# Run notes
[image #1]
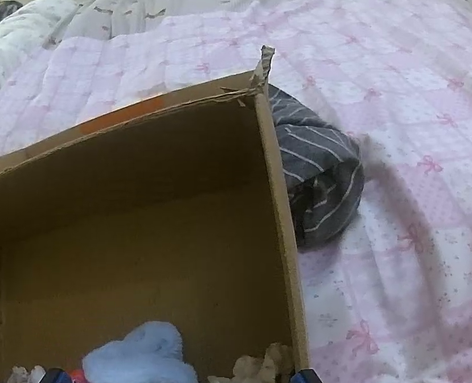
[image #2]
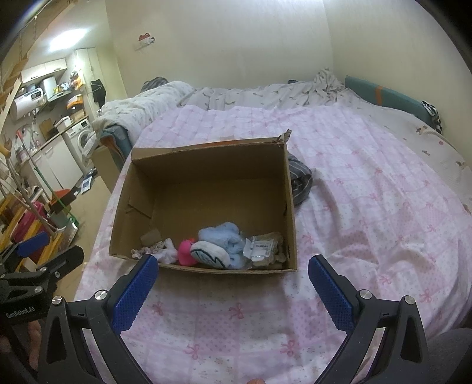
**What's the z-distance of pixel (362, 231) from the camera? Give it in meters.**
0.269

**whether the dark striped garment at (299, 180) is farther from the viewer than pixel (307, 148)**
no

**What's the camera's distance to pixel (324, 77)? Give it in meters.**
1.147

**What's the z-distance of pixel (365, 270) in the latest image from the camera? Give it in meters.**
0.211

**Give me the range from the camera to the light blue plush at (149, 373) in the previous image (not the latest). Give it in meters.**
0.170

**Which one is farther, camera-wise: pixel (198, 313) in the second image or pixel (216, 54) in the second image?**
pixel (216, 54) in the second image

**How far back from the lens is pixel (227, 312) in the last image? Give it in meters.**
0.229

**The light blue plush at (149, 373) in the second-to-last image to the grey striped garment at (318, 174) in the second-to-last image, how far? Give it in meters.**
0.181

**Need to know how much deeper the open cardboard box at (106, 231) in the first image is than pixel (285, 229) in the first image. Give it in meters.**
0.130

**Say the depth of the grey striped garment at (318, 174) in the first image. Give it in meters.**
0.259

